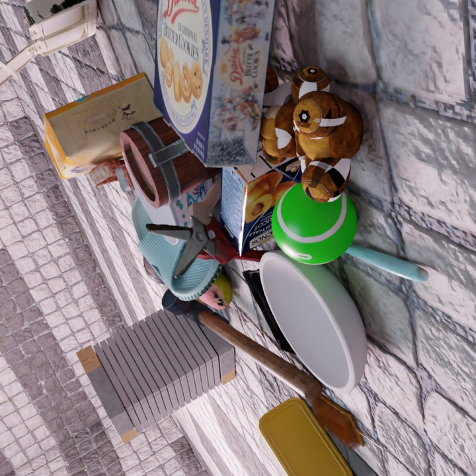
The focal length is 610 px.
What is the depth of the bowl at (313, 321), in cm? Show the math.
Edges: (269, 251), (351, 390)
Actual span across the line of sight ≈ 15.3 cm
Apparent span = √((351 - 269)² + (390 - 251)²) = 161 px
Distance = focal length × actual span / apparent span = 610 × 15.3 / 161 = 58.0 cm
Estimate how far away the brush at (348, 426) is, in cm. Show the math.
Edges: (310, 402), (381, 448)
Actual span across the line of sight ≈ 9.9 cm
Apparent span = √((381 - 310)² + (448 - 402)²) = 85 px
Distance = focal length × actual span / apparent span = 610 × 9.9 / 85 = 71.0 cm
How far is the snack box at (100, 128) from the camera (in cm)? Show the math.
Edges: (44, 145), (153, 95)
Actual span across the line of sight ≈ 17.2 cm
Apparent span = √((153 - 44)² + (145 - 95)²) = 120 px
Distance = focal length × actual span / apparent span = 610 × 17.2 / 120 = 87.4 cm
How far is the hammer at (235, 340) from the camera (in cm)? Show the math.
Edges: (164, 294), (321, 393)
Actual span across the line of sight ≈ 26.6 cm
Apparent span = √((321 - 164)² + (393 - 294)²) = 186 px
Distance = focal length × actual span / apparent span = 610 × 26.6 / 186 = 87.2 cm
